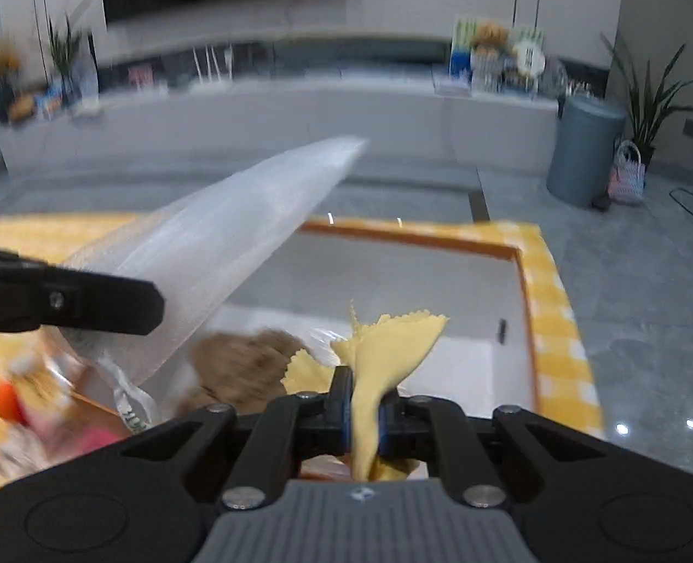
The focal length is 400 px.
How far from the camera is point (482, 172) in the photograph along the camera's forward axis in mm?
1555

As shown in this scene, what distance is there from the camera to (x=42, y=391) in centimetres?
28.8

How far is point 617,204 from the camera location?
1388mm

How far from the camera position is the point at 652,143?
1480 mm

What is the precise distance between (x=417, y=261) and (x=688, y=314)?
1.157 m

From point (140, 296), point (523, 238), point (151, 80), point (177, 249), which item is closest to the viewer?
point (140, 296)

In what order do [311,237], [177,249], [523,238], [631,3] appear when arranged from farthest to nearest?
[631,3], [523,238], [311,237], [177,249]

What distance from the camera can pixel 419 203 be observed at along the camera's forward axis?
1.377 metres

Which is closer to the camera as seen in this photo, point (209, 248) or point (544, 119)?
point (209, 248)

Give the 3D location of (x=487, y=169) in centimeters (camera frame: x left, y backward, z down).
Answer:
(-56.9, -156.8, -45.8)

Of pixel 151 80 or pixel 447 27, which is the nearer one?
pixel 447 27

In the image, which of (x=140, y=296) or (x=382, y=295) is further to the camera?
(x=382, y=295)

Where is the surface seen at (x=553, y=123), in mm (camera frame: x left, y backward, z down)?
(-795, -1372, -617)

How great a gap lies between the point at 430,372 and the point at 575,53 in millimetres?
1720

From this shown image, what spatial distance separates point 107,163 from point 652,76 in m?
2.670

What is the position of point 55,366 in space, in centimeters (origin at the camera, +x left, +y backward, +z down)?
(27.0, -30.6, 7.8)

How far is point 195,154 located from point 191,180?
0.745 ft

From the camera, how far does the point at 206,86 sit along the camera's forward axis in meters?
1.583

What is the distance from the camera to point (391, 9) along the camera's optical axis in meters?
1.416

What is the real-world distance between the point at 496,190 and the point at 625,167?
557 millimetres

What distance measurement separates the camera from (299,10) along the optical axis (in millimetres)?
1470

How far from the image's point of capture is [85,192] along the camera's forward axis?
1576 mm

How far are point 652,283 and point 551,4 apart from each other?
117.9 cm
